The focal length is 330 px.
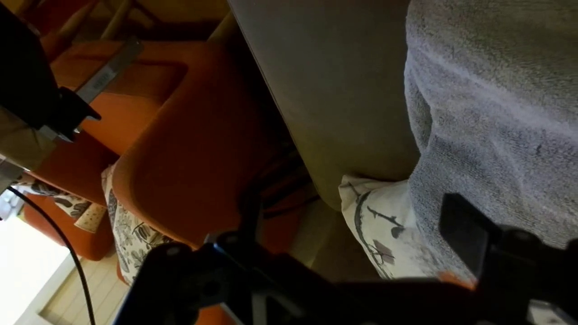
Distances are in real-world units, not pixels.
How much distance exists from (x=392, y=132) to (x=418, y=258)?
0.170m

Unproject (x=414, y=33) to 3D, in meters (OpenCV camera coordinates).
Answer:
(0.093, -0.099, 0.250)

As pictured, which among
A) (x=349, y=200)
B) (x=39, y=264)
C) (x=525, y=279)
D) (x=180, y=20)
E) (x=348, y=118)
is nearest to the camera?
(x=525, y=279)

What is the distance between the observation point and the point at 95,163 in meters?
1.413

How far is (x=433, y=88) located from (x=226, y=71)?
62.6cm

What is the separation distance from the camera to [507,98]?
233mm

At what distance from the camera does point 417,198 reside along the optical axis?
0.385 metres

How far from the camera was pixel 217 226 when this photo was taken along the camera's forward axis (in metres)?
0.879

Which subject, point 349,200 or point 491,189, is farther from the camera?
point 349,200

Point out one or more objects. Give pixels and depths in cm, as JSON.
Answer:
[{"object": "pillow", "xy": [379, 218], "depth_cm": 47.7}]

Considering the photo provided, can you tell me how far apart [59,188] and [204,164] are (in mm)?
910

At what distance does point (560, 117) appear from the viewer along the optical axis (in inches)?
8.74

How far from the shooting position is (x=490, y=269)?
9.1 centimetres

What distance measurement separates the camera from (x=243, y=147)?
90.5 cm

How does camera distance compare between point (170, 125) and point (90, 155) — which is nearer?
point (170, 125)

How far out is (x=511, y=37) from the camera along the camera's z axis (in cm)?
21.0

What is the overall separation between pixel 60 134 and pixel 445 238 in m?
0.356

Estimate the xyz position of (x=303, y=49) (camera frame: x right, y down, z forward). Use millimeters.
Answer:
(15, -144, 418)
